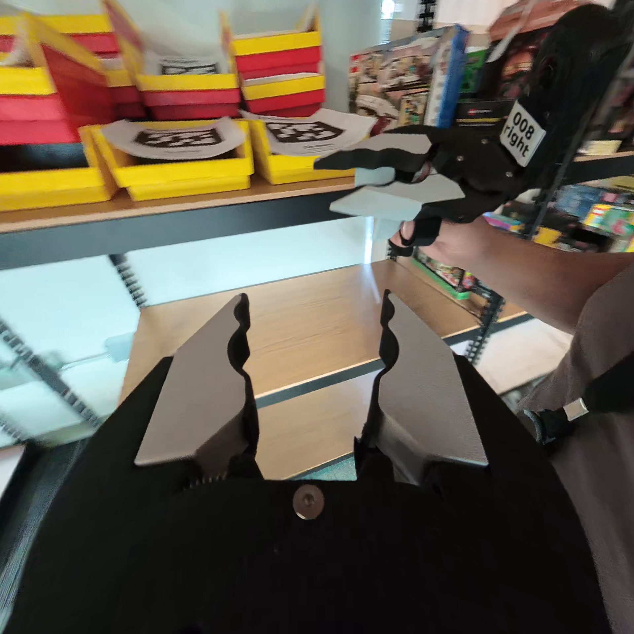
Q: Ranking the point at <327, 360> and the point at <450, 562> by distance from the camera, which comes out farther?
A: the point at <327, 360>
Q: depth from camera for the point at <492, 560>
I need it in cm.
A: about 4.3 cm
Q: Need depth of the point at <508, 409> from the camera. I need it in cm.
A: about 7.1 cm
Q: How far off is the point at <405, 2> from whoever took this picture? I need it in cm.
A: about 86.0 cm
